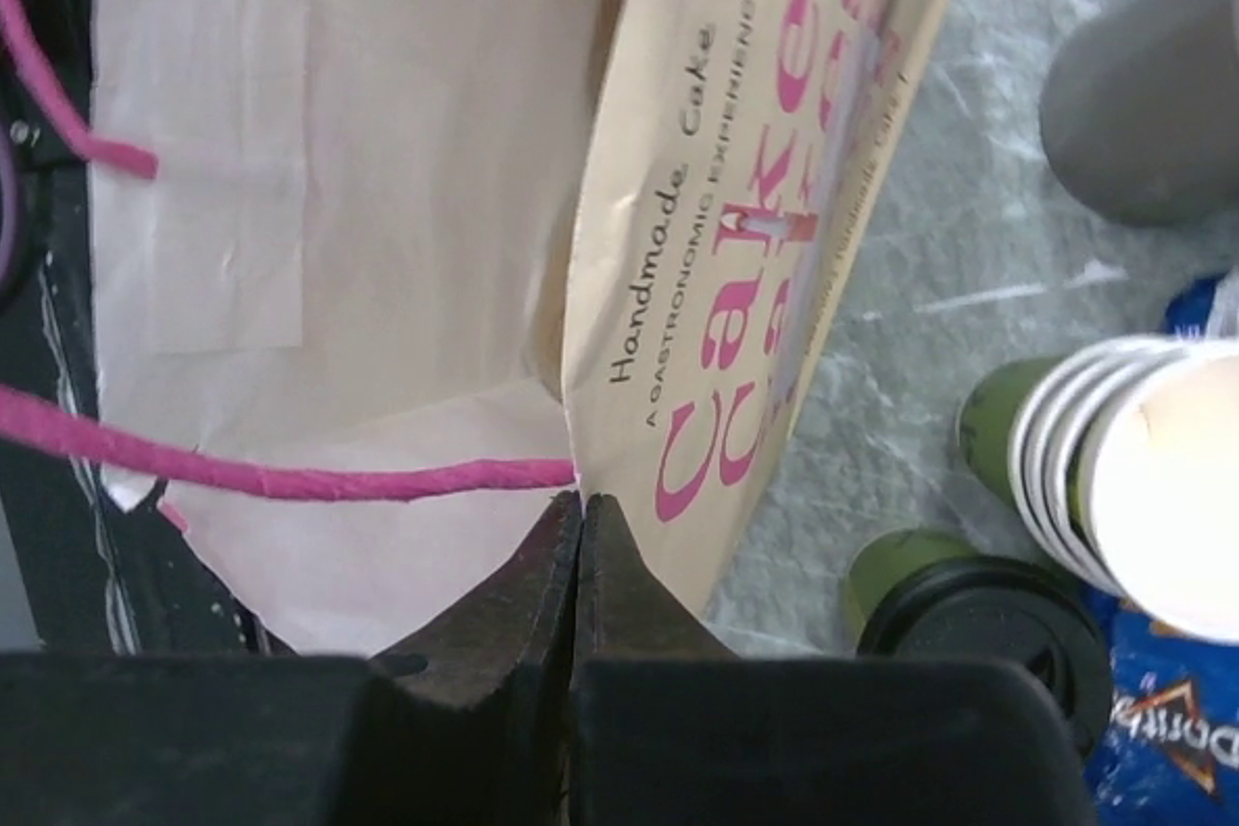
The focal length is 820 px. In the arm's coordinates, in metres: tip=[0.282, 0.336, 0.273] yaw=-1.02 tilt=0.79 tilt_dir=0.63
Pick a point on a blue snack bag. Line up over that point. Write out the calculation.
Blue snack bag: pixel (1175, 772)
Spot straight below the gripper: (651, 398)
Offset right in the picture ≈ 0.220 m
Offset up in the picture ≈ -0.150 m
Picture right, in the arm's axes = (cos(yaw), sin(yaw)) = (cos(-1.02), sin(-1.02)) = (0.523, -0.852)
Picture up, in the arm's axes = (-sin(yaw), cos(yaw)) = (0.852, 0.523)
Move = offset right × picture right + offset up × picture up = 0.220 × (0.523, -0.852) + (-0.150) × (0.852, 0.523) = (-0.013, -0.266) m
Goal = tip + move = (0.282, 0.336) + (-0.013, -0.266) = (0.269, 0.070) m
Length of the move = √((-0.013)² + (-0.266)²) = 0.266 m
Lined up to begin with (within 0.02 m)? 0.266 ≥ 0.02, so no
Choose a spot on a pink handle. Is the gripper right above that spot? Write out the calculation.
Pink handle: pixel (136, 161)
Spot straight below the gripper: (651, 398)
Offset right in the picture ≈ -0.263 m
Offset up in the picture ≈ 0.120 m
Picture right, in the arm's axes = (cos(yaw), sin(yaw)) = (cos(-1.02), sin(-1.02)) = (0.523, -0.852)
Picture up, in the arm's axes = (-sin(yaw), cos(yaw)) = (0.852, 0.523)
Move = offset right × picture right + offset up × picture up = -0.263 × (0.523, -0.852) + 0.120 × (0.852, 0.523) = (-0.035, 0.287) m
Goal = tip + move = (0.282, 0.336) + (-0.035, 0.287) = (0.247, 0.623) m
Length of the move = √((-0.035)² + 0.287²) = 0.289 m
Lined up (within 0.02 m)? 0.289 ≥ 0.02, so no
